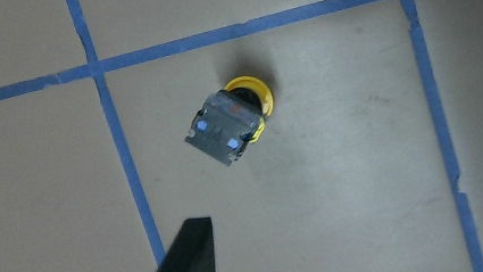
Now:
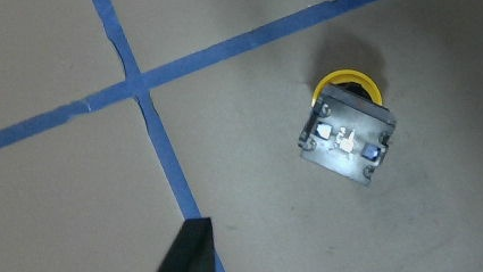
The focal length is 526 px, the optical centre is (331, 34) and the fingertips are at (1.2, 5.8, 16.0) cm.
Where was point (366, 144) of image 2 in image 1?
[231, 138]
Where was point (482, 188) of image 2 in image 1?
[344, 174]
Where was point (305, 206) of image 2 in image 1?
[211, 171]
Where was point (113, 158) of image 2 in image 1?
[75, 119]
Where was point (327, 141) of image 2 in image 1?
[204, 133]
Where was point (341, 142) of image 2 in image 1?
[213, 135]
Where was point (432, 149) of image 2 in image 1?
[308, 142]
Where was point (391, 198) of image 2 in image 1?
[275, 174]
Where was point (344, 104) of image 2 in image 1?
[219, 107]
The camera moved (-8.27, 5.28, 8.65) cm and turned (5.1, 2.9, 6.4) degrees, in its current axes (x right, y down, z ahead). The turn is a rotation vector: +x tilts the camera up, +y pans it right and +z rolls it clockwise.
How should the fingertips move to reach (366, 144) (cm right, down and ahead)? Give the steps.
In image 1: (231, 138)
Lens distortion: small
With the camera's turn undone = (231, 138) rotated by (-5.1, -2.9, -6.4) degrees = (216, 201)
Parallax in x = 216 - 366 = -150 px
Pixels from centre = 216 - 331 = -115 px
Depth = (focal length × move right - pixels from centre × move ahead) / parallax = (526 × (-8.27) - (-115) × 8.65) / (-150) = (-4350.02 - (-994.75)) / (-150) = -3355.27 / (-150) = 22.4 cm
Right of the camera = (x - centre x) × depth / focal length = (366 - 331) × 22.4 / 526 = 1.5 cm
Down from the camera = (y - centre y) × depth / focal length = (144 - 34) × 22.4 / 526 = 4.7 cm
Offset = (right, down, depth) - fingertips = (1.5, 4.7, 22.4) - (1.2, 5.8, 16.0) = (0.3, -1.1, 6.4) cm
Would closing now pinch that exact spot? no
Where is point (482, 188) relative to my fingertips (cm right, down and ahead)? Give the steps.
In image 1: (344, 174)
Lens distortion: small
With the camera's turn undone = (344, 174) rotated by (-5.1, -2.9, -6.4) degrees = (336, 224)
Parallax in x = 336 - 482 = -146 px
Pixels from centre = 336 - 331 = 5 px
Depth = (focal length × move right - pixels from centre × move ahead) / parallax = (526 × (-8.27) - 5 × 8.65) / (-146) = (-4350.02 - 43.25) / (-146) = -4393.27 / (-146) = 30.1 cm
Right of the camera = (x - centre x) × depth / focal length = (482 - 331) × 30.1 / 526 = 8.6 cm
Down from the camera = (y - centre y) × depth / focal length = (188 - 34) × 30.1 / 526 = 8.8 cm
Offset = (right, down, depth) - fingertips = (8.6, 8.8, 30.1) - (1.2, 5.8, 16.0) = (7.4, 3.0, 14.1) cm
Would closing now pinch that exact spot? no
